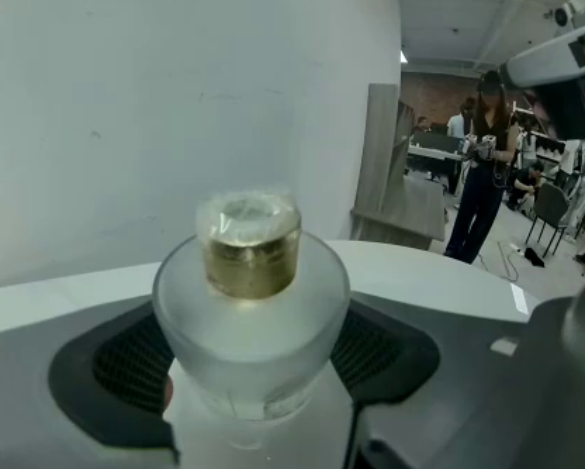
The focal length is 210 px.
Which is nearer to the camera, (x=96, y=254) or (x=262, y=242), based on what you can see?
(x=262, y=242)

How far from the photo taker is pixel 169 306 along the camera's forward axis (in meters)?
0.07

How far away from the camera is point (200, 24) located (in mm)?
191

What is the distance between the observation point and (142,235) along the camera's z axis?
0.848ft

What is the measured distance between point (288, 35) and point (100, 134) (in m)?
0.42

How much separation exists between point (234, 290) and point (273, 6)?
0.50 metres

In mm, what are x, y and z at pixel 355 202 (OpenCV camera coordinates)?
(323, -159, 1083)

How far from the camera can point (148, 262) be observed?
0.909 feet

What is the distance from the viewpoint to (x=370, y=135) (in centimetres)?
89.9

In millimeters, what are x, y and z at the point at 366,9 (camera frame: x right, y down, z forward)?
(377, -928, 599)

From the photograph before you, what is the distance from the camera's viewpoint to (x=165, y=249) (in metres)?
0.30

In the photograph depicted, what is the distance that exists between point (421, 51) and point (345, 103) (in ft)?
17.88

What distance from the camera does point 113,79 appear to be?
14.5 cm

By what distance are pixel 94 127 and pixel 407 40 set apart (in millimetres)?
5633

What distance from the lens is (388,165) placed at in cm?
91.5

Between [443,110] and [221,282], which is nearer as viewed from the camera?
[221,282]

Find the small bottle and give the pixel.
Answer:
[249,319]

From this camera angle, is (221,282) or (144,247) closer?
(221,282)
